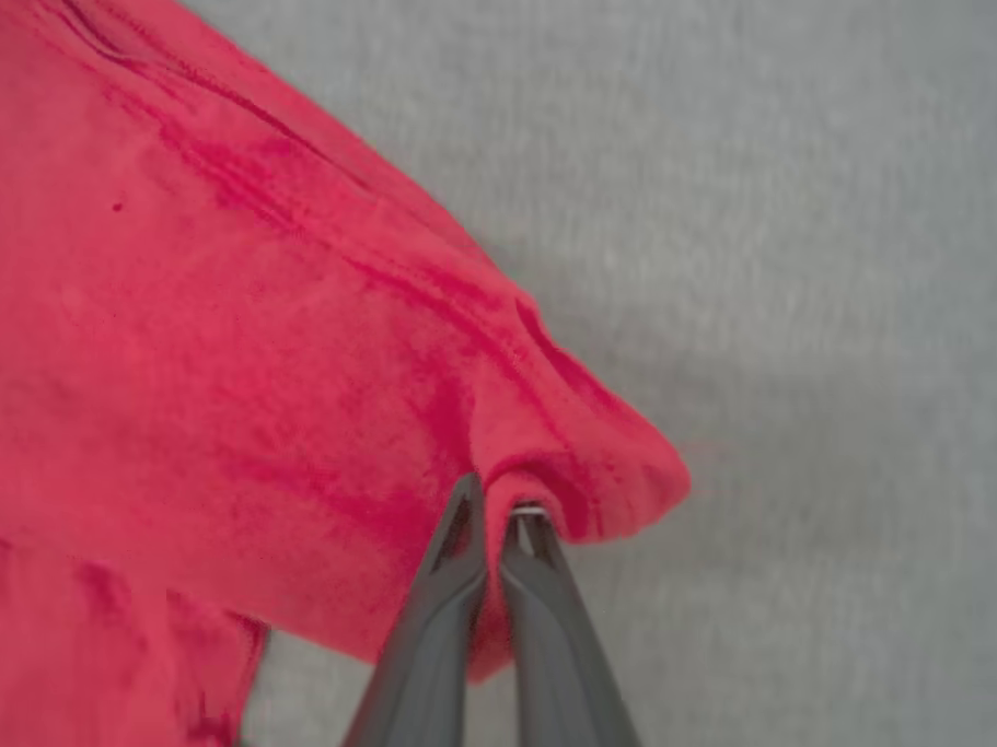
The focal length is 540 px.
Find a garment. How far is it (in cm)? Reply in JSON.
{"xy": [167, 353], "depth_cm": 14.9}
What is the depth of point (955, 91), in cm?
18.4
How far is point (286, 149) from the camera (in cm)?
14.8
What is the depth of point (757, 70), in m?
0.18
